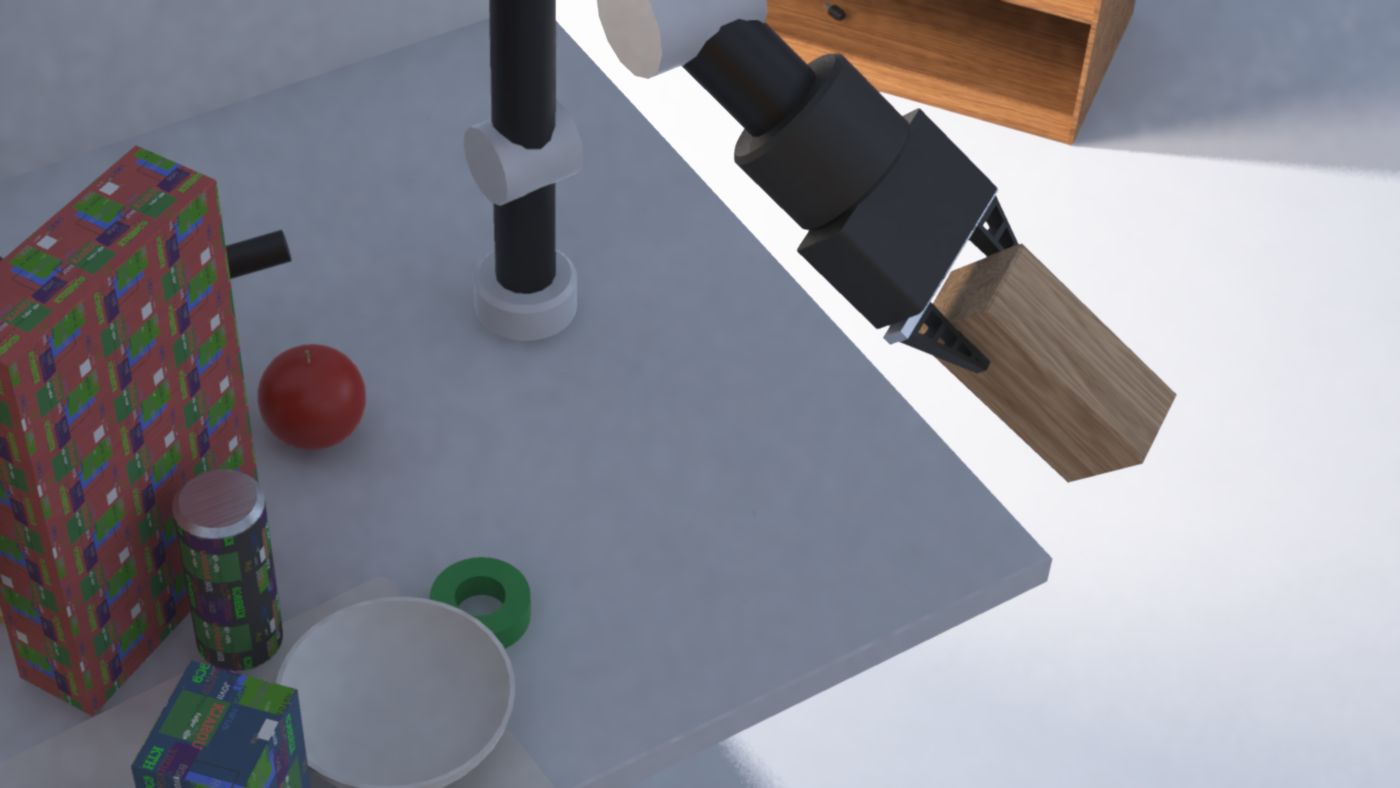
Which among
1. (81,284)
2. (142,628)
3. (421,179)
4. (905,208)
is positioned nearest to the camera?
(905,208)

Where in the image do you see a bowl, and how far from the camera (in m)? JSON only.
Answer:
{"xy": [399, 693], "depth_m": 1.430}

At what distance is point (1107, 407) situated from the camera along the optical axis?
1.15 metres

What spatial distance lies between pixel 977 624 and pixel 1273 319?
58.8 cm

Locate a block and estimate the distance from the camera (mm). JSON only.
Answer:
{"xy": [1053, 366], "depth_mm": 1140}

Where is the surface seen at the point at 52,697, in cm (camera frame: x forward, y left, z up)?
(142.5, 39.3, -18.4)

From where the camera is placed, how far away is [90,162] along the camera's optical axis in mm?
1766

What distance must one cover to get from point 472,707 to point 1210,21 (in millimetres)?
1946

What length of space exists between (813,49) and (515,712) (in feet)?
5.53

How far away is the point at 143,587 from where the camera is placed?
1407 mm

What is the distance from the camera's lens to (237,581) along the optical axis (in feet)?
4.52

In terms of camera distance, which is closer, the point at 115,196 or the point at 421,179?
the point at 115,196

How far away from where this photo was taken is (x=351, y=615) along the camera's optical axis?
1429 mm

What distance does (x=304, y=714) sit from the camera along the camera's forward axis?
140.1cm

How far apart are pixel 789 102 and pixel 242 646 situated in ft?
1.76

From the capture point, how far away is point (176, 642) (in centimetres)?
145.8

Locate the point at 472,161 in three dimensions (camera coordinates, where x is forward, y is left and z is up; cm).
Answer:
(157.3, 15.2, 15.6)

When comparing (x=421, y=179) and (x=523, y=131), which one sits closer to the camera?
(x=523, y=131)

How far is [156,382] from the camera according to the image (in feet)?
4.36
